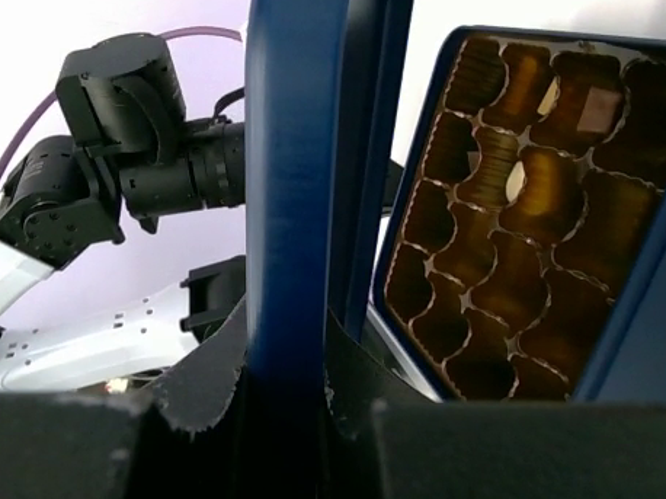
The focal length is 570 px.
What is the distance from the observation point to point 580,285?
24.3 centimetres

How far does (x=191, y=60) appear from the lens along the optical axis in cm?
71.1

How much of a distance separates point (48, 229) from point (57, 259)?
0.028m

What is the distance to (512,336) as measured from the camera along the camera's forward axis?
280mm

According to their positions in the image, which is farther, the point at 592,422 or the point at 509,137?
the point at 509,137

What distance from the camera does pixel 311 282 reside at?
0.261ft

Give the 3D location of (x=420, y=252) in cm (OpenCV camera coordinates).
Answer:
(5.5, 0.2, 36.6)

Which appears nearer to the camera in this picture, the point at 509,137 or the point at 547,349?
the point at 547,349

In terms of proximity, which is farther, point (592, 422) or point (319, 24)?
point (319, 24)

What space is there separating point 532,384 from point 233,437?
226mm

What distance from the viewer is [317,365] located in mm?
84

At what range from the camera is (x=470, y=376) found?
12.10 inches

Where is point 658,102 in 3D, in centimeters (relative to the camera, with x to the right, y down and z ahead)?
(12.2, -5.5, 21.9)

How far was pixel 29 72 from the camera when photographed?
2.162 ft

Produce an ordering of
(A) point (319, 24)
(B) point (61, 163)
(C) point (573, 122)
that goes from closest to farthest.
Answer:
1. (A) point (319, 24)
2. (C) point (573, 122)
3. (B) point (61, 163)

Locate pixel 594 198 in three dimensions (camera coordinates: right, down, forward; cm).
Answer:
(10.6, -2.1, 23.8)

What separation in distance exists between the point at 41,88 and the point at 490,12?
1.784 ft

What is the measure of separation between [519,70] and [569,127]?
5.6cm

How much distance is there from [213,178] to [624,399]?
0.840 feet

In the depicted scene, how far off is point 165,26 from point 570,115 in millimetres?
569

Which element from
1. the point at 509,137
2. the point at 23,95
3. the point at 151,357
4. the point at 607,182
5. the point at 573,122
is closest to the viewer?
the point at 607,182

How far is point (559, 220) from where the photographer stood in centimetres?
25.5

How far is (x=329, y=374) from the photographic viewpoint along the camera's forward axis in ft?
0.298
